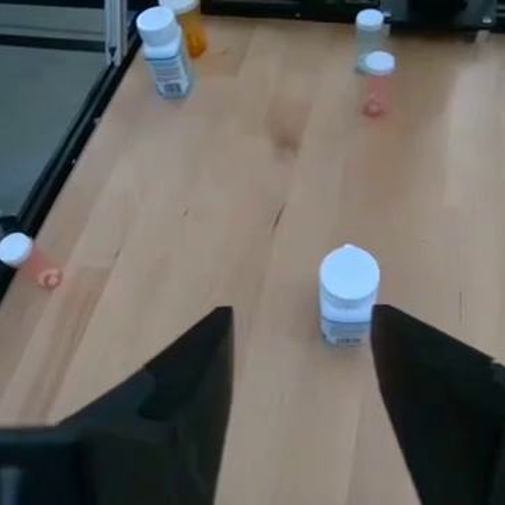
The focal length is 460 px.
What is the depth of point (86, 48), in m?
1.854
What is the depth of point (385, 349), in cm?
10.5
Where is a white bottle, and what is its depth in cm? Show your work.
Pixel: (166, 56)
Endpoints: (145, 58), (184, 47)
Size in the image = √((184 - 145)² + (58 - 47)²) = 41 px
Physical size ≈ 4.2 cm
Depth = focal length × physical size / size in the image = 460 × 4.2 / 41 = 47.1 cm
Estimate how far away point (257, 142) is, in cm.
47.4
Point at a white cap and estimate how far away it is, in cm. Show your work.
Pixel: (17, 244)
Endpoints: (2, 261), (27, 235)
Size in the image = √((27 - 2)² + (261 - 235)²) = 36 px
Physical size ≈ 2.8 cm
Depth = focal length × physical size / size in the image = 460 × 2.8 / 36 = 35.8 cm
